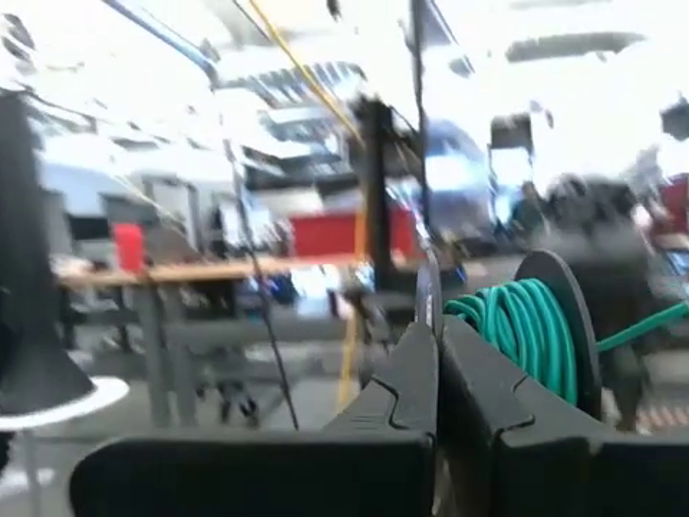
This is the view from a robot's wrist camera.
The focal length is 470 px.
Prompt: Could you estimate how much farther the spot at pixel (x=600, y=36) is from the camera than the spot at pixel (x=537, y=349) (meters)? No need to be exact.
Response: 4.04

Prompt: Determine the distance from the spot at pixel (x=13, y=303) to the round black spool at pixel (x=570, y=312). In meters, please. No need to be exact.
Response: 1.69

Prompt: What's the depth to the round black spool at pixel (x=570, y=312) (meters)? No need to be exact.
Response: 0.11

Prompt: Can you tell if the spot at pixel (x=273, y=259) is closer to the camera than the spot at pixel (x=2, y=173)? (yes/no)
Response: no

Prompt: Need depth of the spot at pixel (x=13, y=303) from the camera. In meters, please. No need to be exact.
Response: 1.45

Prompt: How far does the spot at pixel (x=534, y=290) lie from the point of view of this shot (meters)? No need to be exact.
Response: 0.12

